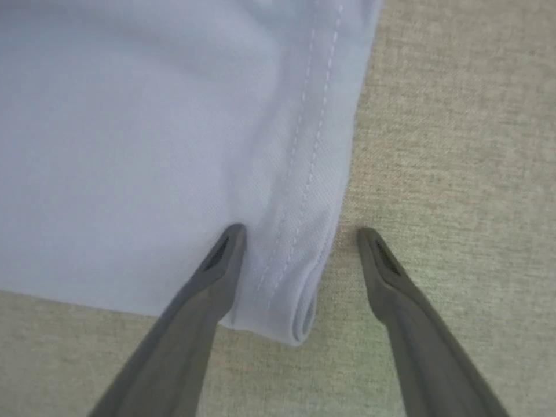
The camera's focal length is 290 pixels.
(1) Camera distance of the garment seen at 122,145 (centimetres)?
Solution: 9.7 centimetres.
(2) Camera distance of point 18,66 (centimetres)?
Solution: 9.4 centimetres.
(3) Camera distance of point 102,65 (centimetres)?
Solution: 9.3 centimetres.
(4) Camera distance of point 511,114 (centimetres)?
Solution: 9.0 centimetres.
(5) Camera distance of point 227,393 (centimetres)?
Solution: 11.1 centimetres.
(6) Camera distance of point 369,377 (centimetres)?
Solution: 10.2 centimetres.
